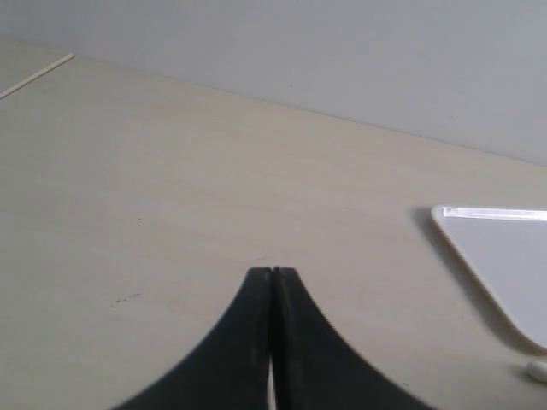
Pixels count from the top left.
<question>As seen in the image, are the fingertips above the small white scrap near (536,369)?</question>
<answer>Yes.</answer>
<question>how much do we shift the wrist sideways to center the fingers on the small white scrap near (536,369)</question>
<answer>0.209 meters to the right.</answer>
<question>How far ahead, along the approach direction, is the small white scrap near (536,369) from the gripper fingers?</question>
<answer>About 0.164 meters.</answer>
